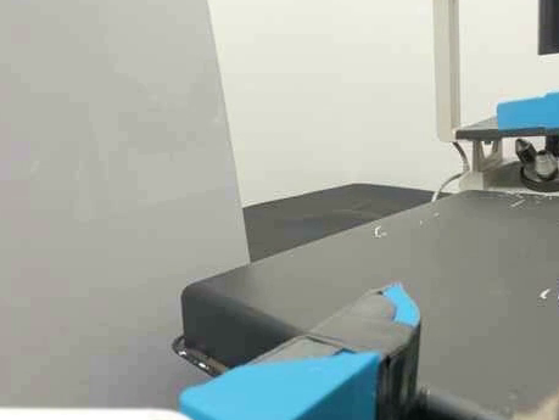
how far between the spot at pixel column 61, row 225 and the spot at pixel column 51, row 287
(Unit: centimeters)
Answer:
Just about 4.1 centimeters.
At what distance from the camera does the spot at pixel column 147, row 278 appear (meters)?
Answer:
Roughly 0.411 meters.
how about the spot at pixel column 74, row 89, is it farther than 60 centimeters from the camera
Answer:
No.
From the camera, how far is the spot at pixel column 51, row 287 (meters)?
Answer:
The depth is 0.368 meters.
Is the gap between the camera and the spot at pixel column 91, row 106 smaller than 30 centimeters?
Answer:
No.
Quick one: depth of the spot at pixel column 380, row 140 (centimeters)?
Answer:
Around 135.6 centimeters.
